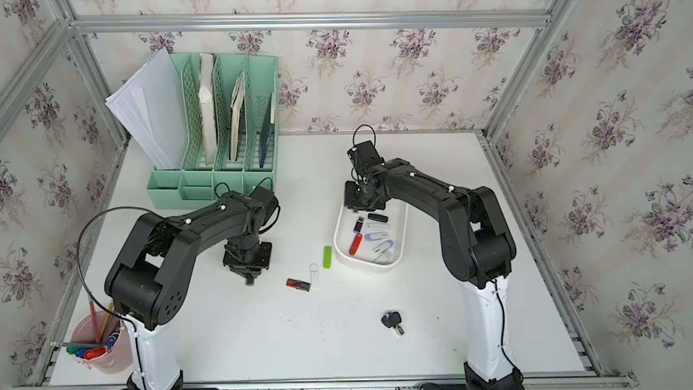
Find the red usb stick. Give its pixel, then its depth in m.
(353, 249), 0.960 m
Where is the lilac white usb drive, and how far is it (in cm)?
(389, 245), 97.1 cm
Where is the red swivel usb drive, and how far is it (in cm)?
(302, 285), 90.5 cm
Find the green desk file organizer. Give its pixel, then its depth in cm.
(229, 114), 101.6 cm
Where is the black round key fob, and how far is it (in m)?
(392, 319), 0.830 m
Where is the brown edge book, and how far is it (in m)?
(236, 109), 0.999 m
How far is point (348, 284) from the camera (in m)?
0.912
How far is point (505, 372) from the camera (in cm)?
64.4
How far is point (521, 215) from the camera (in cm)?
109.6
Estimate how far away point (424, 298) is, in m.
0.903
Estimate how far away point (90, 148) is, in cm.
110.2
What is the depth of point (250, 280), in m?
0.906
